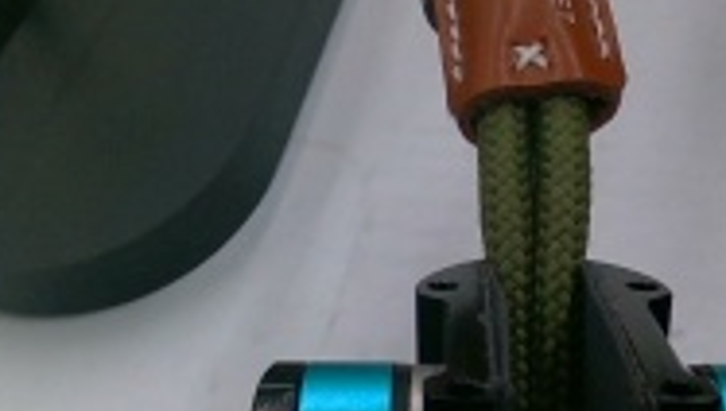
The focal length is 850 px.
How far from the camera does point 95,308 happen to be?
0.29m

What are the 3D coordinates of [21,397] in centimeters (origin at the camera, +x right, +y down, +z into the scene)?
(-11.0, 6.3, 28.1)

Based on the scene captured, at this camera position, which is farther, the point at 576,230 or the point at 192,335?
the point at 192,335

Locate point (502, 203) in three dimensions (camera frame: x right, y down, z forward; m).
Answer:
(0.016, 0.000, 0.095)

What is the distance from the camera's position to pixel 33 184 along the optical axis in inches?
13.02

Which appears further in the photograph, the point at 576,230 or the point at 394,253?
the point at 394,253

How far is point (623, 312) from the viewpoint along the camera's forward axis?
0.08 meters

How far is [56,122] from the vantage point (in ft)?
1.14

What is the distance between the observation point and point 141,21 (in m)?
0.37

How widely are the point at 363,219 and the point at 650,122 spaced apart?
4.33 inches

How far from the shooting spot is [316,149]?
319 mm

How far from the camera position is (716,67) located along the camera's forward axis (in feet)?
1.02

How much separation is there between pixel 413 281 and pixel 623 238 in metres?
0.07

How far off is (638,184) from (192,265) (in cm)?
15.7

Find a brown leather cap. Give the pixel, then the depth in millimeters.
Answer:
(526,13), 99 millimeters

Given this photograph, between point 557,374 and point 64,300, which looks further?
point 64,300

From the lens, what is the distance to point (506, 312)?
3.44 inches

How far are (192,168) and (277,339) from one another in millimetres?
80
